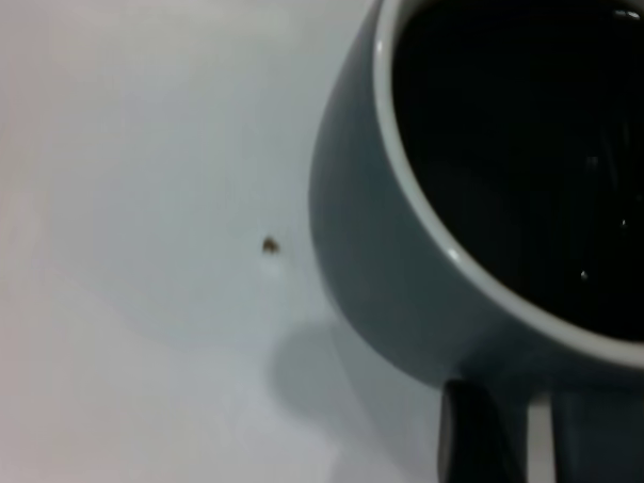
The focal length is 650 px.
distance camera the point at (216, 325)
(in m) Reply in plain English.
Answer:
It's about 0.196 m away.
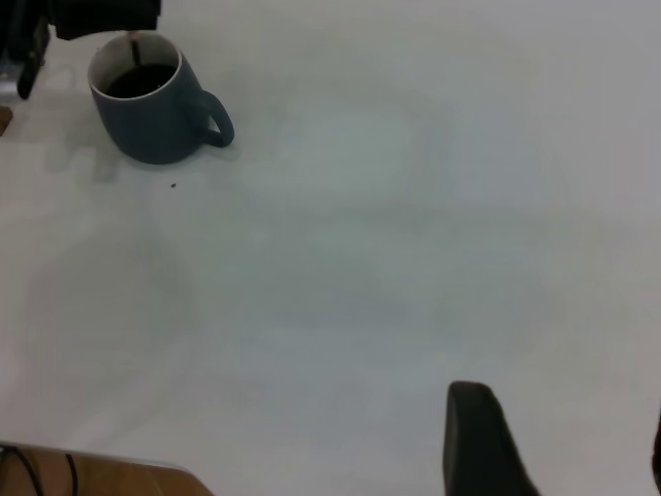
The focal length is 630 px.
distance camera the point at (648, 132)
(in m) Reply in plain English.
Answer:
It's about 0.528 m away.
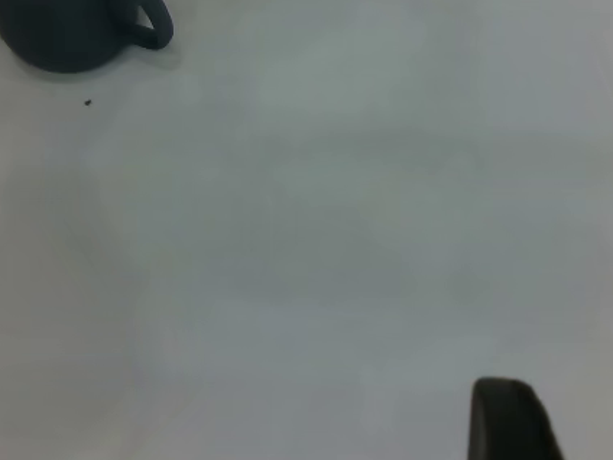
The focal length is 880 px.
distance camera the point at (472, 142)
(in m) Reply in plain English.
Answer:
It's about 0.495 m away.
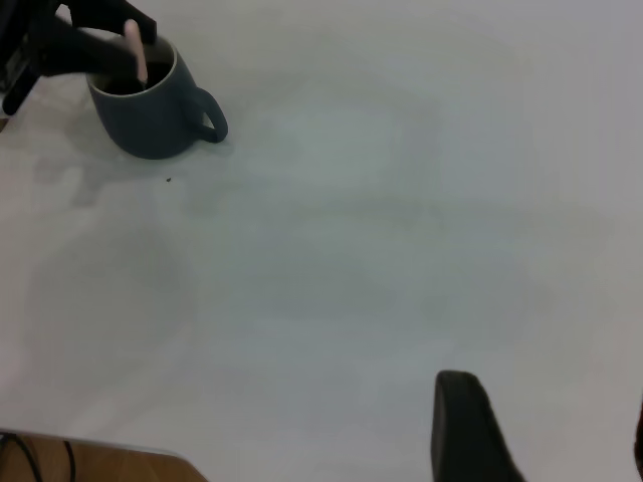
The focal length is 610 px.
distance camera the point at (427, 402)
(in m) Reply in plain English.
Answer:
It's about 0.423 m away.
